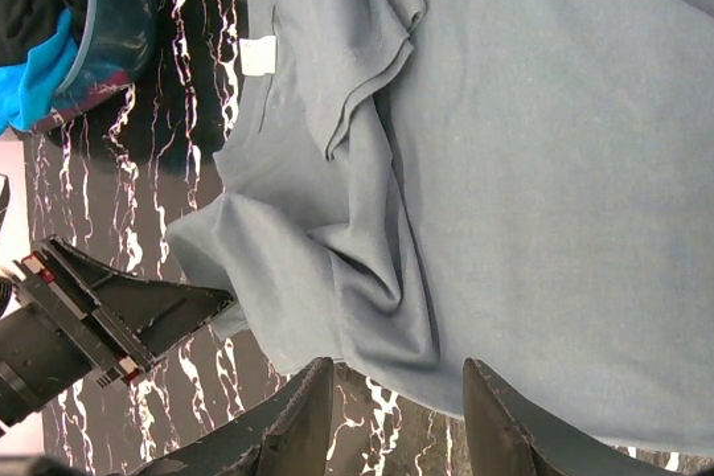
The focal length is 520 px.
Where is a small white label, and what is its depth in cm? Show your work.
Position in the image: (257, 50)
Edges: (257, 40), (257, 76)
Size in the image = 76 - 40 = 36 px
True size ≈ 2.8 cm
Distance from the camera = focal length · true size / size in the image = 520 · 2.8 / 36 = 40.4 cm
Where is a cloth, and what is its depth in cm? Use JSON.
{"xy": [553, 185], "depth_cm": 28.3}
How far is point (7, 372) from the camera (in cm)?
28.7
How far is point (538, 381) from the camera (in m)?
0.294
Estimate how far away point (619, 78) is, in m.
0.262
